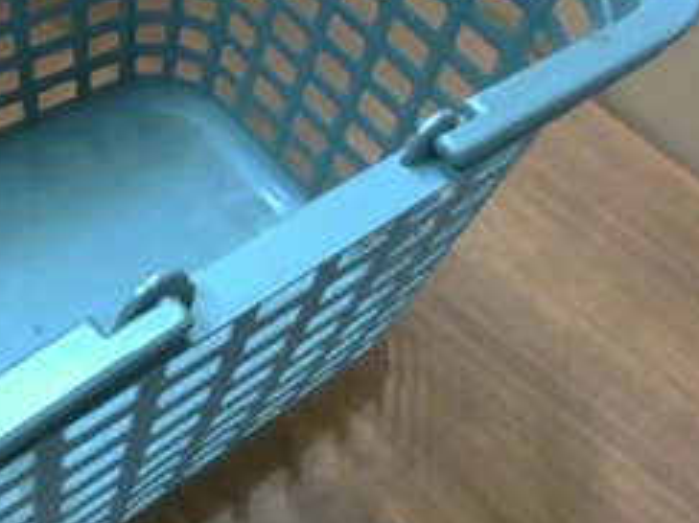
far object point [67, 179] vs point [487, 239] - point [487, 239]
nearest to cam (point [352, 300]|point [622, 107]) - point [352, 300]
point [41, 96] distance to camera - 53.3 centimeters
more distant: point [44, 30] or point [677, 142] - point [677, 142]
